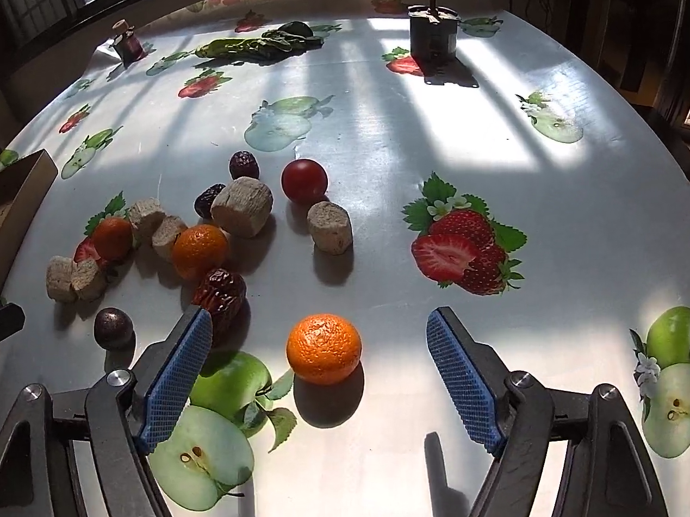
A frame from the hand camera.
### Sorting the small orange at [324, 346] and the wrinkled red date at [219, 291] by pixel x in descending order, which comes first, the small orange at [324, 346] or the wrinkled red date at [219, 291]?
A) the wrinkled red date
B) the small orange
B)

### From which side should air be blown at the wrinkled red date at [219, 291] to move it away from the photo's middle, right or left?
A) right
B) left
A)

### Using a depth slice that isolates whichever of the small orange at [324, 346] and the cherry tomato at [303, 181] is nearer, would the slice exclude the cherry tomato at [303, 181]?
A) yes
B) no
A)

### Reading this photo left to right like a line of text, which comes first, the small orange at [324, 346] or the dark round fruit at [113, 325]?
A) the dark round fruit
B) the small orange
A)

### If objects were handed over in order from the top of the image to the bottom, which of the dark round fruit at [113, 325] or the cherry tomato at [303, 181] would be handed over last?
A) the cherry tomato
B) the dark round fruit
B)

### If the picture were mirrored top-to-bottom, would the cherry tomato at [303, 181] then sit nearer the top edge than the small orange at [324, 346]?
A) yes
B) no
B)

